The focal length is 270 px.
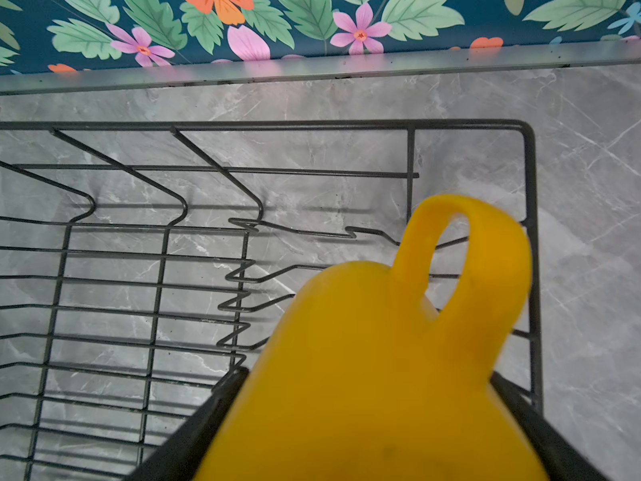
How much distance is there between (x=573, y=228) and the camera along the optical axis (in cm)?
20.4

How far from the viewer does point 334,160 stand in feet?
0.873

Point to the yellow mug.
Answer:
(376, 354)

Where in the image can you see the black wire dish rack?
[148, 249]

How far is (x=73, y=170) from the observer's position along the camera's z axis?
344 mm

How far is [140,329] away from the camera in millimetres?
301

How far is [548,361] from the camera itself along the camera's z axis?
0.201 meters

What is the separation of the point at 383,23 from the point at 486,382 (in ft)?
0.987

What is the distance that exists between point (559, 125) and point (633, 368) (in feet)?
0.668

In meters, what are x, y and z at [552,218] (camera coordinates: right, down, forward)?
(0.205, -0.018, 0.209)

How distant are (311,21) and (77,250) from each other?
1.075 feet

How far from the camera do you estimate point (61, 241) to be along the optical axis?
337 millimetres

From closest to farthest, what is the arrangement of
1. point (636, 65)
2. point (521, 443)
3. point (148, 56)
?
1. point (521, 443)
2. point (636, 65)
3. point (148, 56)

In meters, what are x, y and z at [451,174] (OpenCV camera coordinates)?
(0.123, -0.058, 0.235)

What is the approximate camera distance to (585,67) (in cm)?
21.2

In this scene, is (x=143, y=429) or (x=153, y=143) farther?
(x=153, y=143)

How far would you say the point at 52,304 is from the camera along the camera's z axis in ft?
1.085

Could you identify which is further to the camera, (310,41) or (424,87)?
(310,41)

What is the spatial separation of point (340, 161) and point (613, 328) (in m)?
0.274
